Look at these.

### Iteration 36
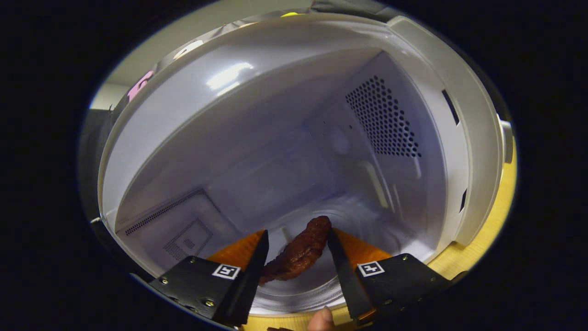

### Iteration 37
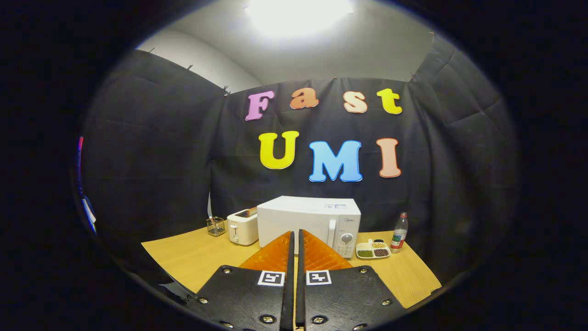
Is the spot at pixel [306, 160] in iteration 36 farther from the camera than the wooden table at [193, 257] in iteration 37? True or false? False
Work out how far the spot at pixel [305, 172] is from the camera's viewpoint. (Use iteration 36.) 10.9 inches
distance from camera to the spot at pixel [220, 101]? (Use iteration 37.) 47.0 inches
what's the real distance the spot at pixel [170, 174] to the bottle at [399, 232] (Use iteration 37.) 55.1 inches
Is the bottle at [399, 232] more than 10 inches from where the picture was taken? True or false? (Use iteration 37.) True
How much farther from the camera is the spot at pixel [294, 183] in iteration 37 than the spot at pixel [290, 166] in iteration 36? 28.9 inches
